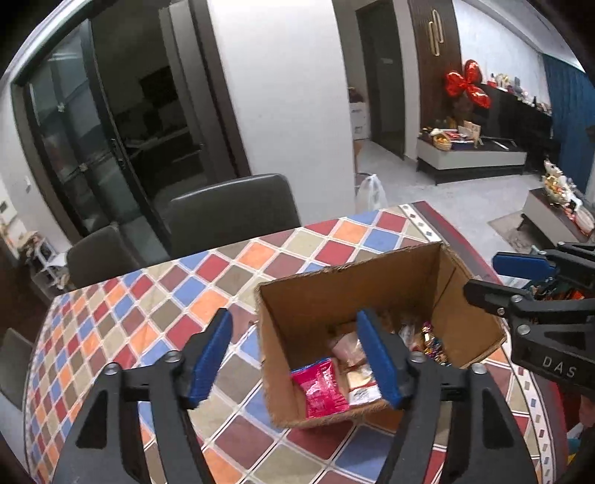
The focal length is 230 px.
camera-to-point 236,235 distance (cm) = 60.9
closest between the counter at 156,298 and the pink snack packet at 322,391 = pink snack packet
camera-to-point 259,321 distance (cm) = 20.9
the cardboard box at 335,298 depth (from camera) (cm) = 27.1
nearer the camera, point 409,151 or the white label at 359,384 = white label at 359,384
farther from lens, point 211,171 or point 351,306 = point 211,171
